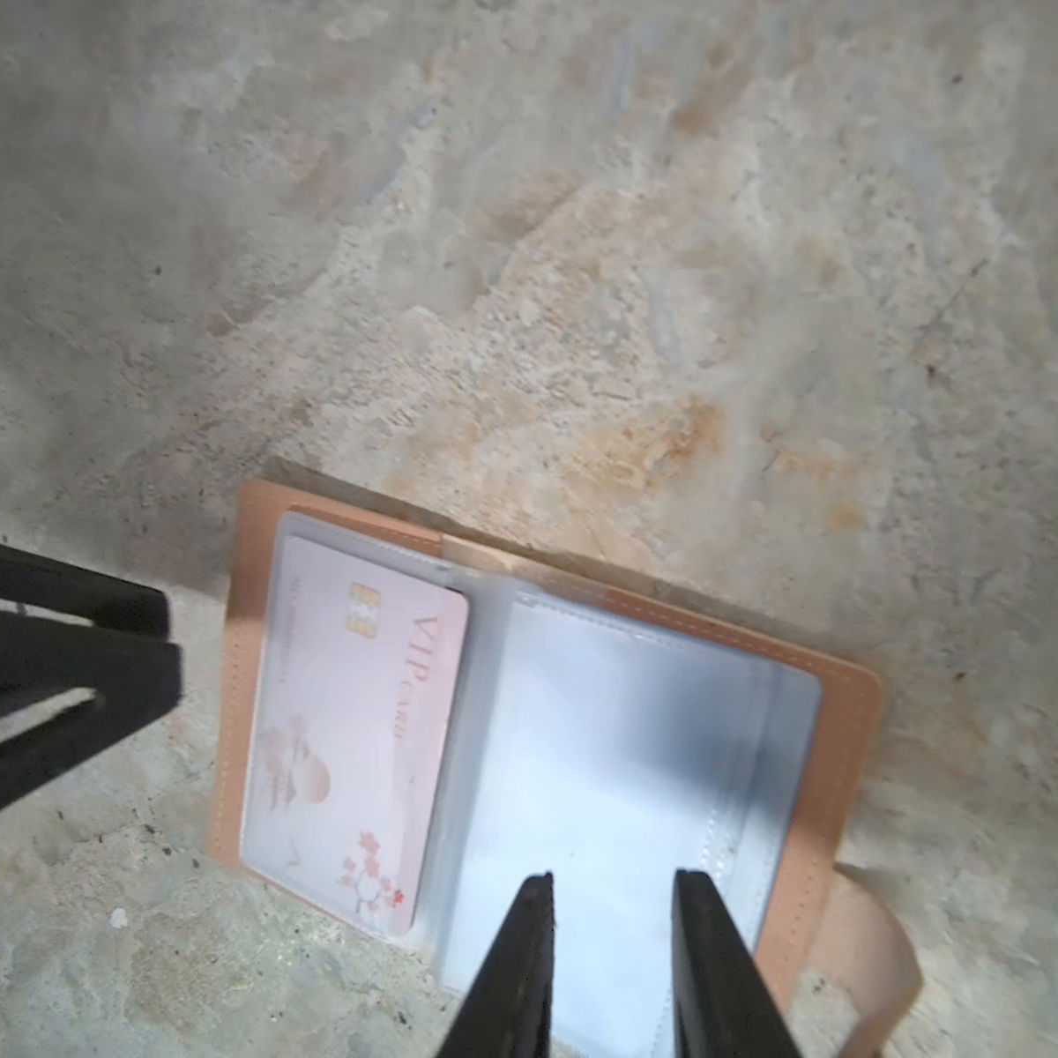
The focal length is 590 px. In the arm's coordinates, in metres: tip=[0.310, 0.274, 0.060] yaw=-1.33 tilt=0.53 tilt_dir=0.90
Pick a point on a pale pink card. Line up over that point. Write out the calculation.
Pale pink card: pixel (355, 725)
Where the gripper would land: (666, 801)
Offset right in the picture ≈ -0.081 m
Offset up in the picture ≈ 0.010 m
Picture right, in the arm's axes = (cos(yaw), sin(yaw)) = (cos(-1.33), sin(-1.33)) = (0.238, -0.971)
Picture up, in the arm's axes = (-sin(yaw), cos(yaw)) = (0.971, 0.238)
Move = offset right · picture right + offset up · picture up = -0.081 · (0.238, -0.971) + 0.010 · (0.971, 0.238) = (-0.010, 0.081) m
Target = tip + move = (0.310, 0.274) + (-0.010, 0.081) = (0.300, 0.355) m
Distance to move = √((-0.010)² + 0.081²) = 0.082 m
Already lined up (within 0.02 m)? 0.082 ≥ 0.02, so no
